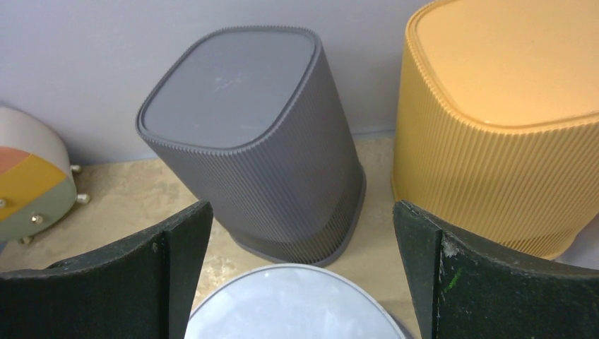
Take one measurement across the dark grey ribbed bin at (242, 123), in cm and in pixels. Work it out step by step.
Actual size ≈ 36.6 cm
Opposite edges: (192, 45), (355, 225)
Size in pixels = √((355 - 192)² + (225 - 45)²) = 243 px
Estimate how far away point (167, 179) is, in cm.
71.0
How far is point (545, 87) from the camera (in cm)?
23.7
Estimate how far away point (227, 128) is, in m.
0.30
